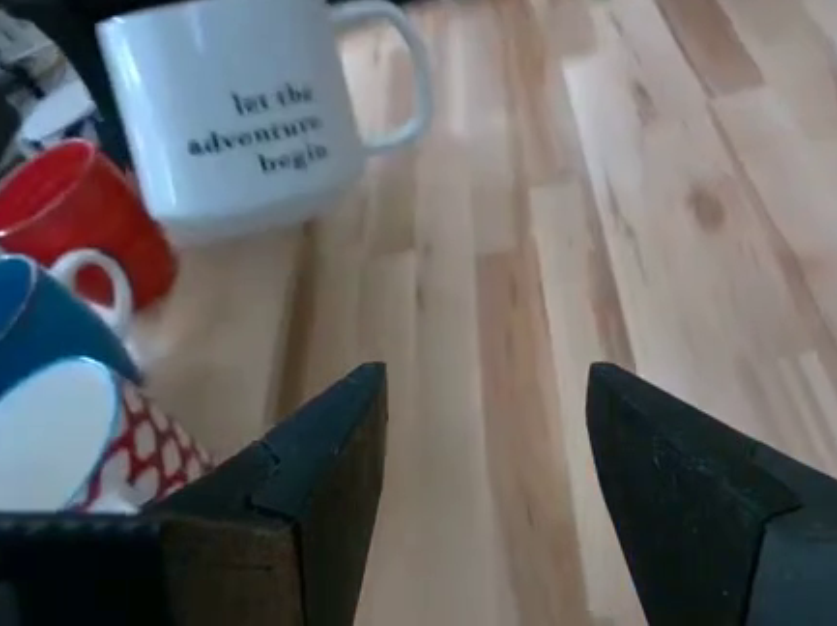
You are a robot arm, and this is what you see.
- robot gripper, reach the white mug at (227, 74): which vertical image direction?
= up
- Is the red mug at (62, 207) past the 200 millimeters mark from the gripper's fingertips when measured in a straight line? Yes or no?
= Yes
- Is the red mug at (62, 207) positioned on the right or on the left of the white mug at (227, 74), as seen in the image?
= left
